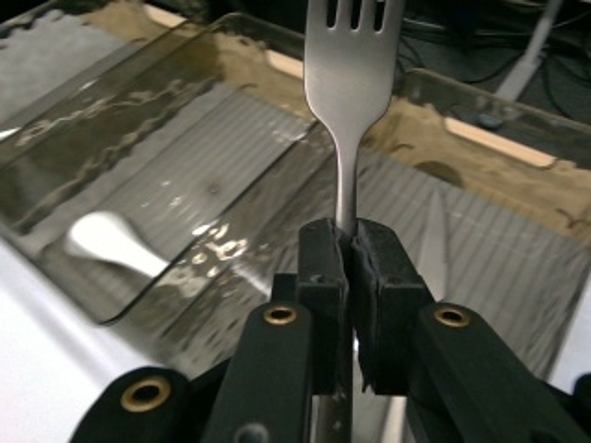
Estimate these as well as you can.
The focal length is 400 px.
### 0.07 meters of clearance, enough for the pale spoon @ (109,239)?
Yep.

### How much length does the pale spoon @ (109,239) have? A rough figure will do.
About 0.07 meters.

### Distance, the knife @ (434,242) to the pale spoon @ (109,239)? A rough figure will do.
About 0.24 meters.

